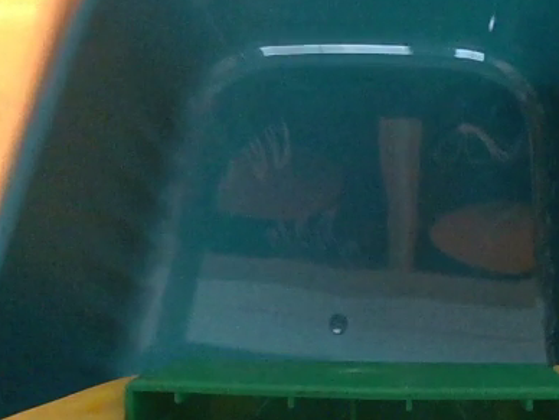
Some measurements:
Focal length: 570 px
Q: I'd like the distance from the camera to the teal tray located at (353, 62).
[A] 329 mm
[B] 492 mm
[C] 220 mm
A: C
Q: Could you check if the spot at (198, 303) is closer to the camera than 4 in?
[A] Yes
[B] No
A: B
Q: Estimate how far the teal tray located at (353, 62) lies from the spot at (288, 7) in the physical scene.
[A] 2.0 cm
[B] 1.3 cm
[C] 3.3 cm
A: C
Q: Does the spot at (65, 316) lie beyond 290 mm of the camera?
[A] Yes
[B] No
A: B
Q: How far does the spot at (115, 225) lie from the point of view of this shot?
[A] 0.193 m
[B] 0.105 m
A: A
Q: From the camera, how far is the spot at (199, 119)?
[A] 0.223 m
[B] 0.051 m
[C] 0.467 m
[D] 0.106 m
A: A
